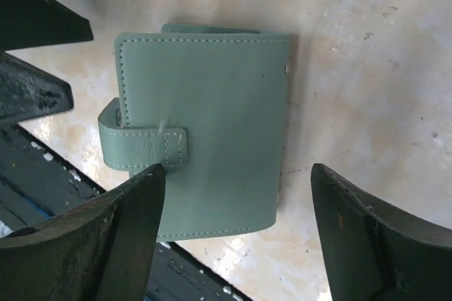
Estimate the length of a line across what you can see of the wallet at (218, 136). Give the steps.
True size ≈ 8.6 cm
Edge pixels: (99, 126), (283, 142)
Size in the image = √((283 − 99)² + (142 − 126)²) = 185 px
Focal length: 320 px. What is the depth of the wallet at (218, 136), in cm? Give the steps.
Distance = focal length × true size / size in the image = 320 × 8.6 / 185 = 14.9 cm
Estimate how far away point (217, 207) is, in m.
0.165
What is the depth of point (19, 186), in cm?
29.3
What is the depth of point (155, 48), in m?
0.132
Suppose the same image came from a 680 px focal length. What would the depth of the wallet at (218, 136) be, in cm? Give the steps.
Distance = focal length × true size / size in the image = 680 × 8.6 / 185 = 31.6 cm
